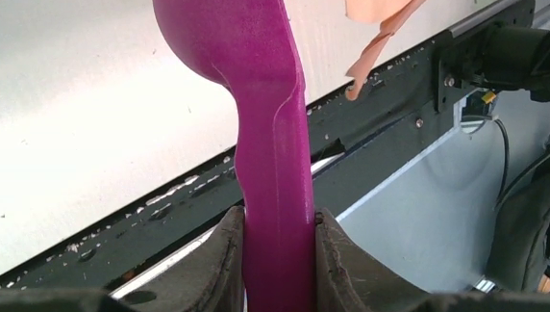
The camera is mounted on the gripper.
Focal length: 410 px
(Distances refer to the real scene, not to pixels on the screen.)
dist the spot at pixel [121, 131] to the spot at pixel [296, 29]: 14.2cm
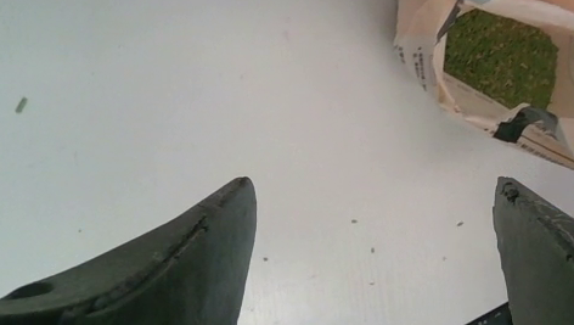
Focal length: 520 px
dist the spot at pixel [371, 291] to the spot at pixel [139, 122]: 21.2cm
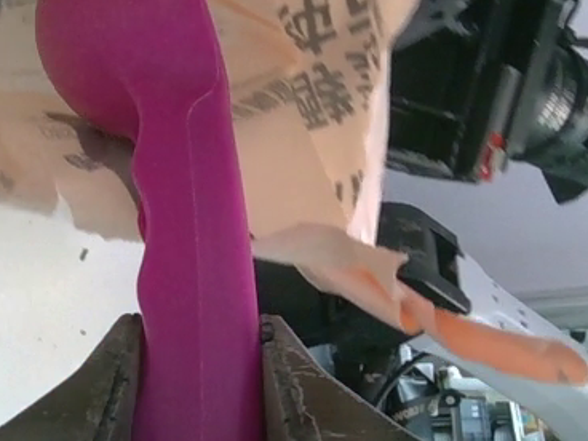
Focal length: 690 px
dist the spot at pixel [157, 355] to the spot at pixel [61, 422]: 3.1cm
